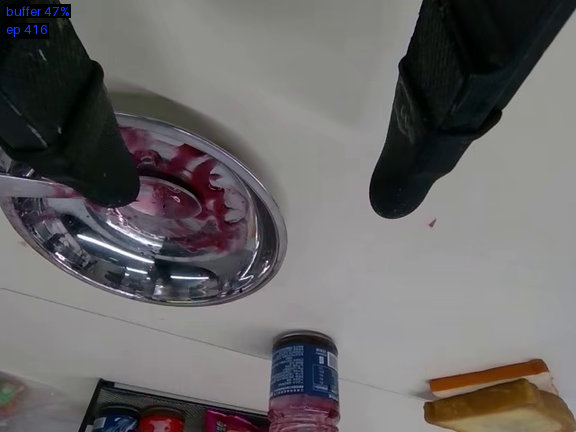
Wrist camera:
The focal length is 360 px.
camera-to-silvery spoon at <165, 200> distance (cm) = 18.7
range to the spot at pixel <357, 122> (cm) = 15.5
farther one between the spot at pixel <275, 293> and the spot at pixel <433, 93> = spot at pixel <275, 293>
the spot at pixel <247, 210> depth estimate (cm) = 18.7
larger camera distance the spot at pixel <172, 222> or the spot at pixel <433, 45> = spot at pixel <172, 222>
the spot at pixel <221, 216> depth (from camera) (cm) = 19.5
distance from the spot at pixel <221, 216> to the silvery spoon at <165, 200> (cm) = 3.1
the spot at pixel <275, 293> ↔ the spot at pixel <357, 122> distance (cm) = 15.0
